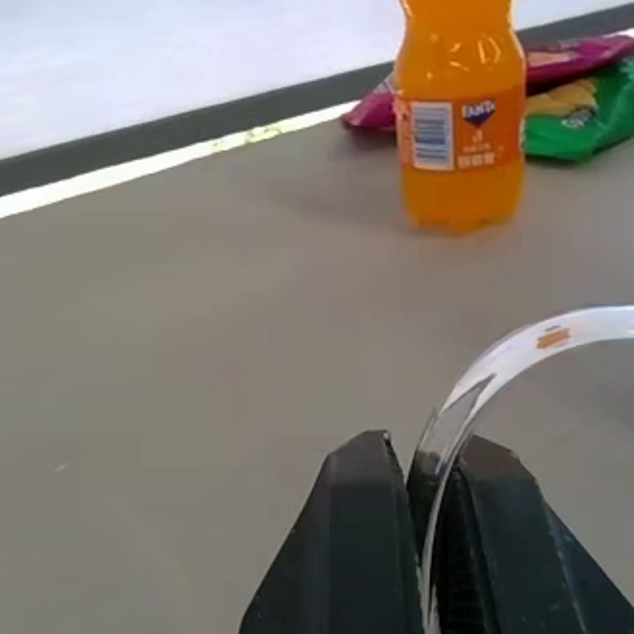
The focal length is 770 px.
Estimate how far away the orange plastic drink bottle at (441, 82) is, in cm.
34.6
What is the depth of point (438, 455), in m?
0.084
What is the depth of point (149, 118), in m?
0.643
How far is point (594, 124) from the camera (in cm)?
43.7
